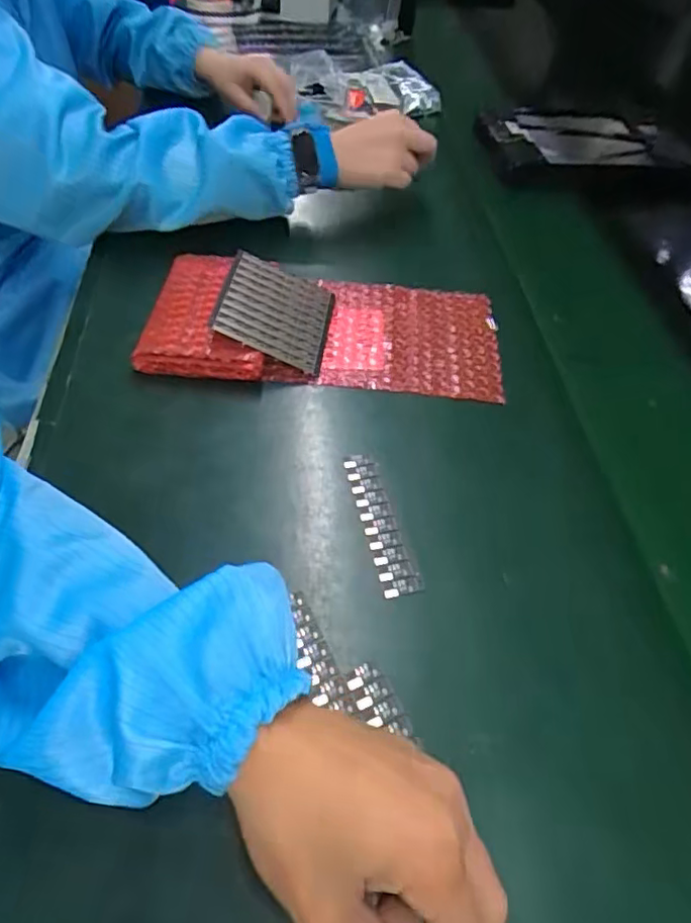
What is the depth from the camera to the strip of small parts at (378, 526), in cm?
36.3
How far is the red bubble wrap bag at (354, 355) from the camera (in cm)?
47.2
